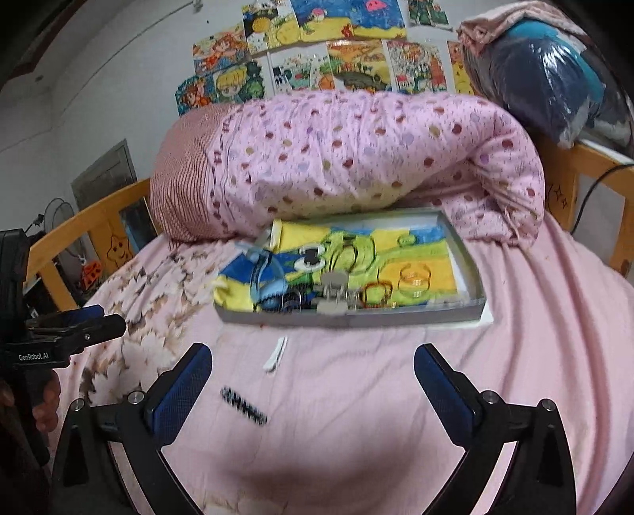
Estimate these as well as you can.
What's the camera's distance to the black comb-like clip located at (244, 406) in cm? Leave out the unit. 21.2
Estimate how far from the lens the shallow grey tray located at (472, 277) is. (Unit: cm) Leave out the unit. 26.4
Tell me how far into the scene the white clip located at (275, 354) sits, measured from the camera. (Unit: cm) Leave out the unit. 26.5
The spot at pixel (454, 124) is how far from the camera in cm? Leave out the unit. 27.8
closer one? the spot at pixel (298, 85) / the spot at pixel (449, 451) spot at pixel (449, 451)
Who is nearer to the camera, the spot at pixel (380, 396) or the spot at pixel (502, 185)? spot at pixel (380, 396)
